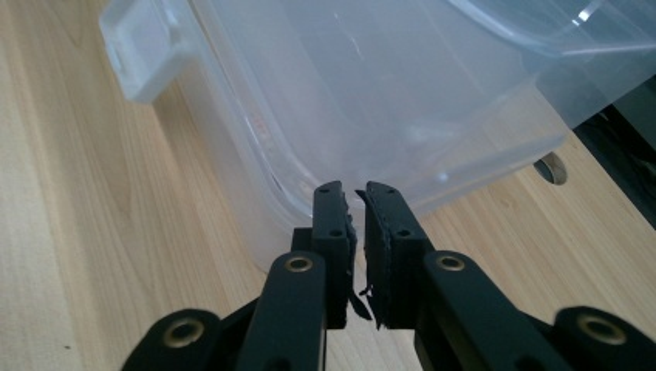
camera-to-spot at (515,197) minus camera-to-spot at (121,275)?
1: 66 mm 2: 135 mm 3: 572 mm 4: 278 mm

2

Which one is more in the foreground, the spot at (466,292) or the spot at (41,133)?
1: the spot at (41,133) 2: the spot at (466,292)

2

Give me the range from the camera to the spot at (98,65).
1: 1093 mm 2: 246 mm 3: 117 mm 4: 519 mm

2

